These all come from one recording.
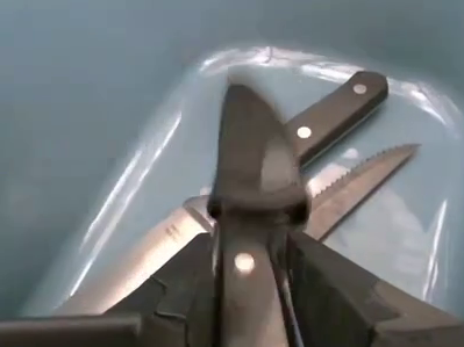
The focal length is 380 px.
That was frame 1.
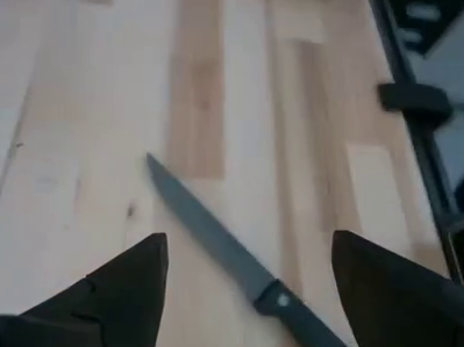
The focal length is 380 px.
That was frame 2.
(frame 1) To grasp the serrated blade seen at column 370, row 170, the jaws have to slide right.
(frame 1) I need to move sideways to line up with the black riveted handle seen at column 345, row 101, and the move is 5 cm right.
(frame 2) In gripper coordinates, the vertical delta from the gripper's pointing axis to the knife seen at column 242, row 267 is 6 cm down.
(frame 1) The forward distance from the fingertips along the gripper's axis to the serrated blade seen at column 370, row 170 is 6 cm.
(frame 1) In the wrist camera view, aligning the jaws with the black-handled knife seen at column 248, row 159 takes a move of 0 cm left and 2 cm up.
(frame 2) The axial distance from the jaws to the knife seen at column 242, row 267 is 9 cm.
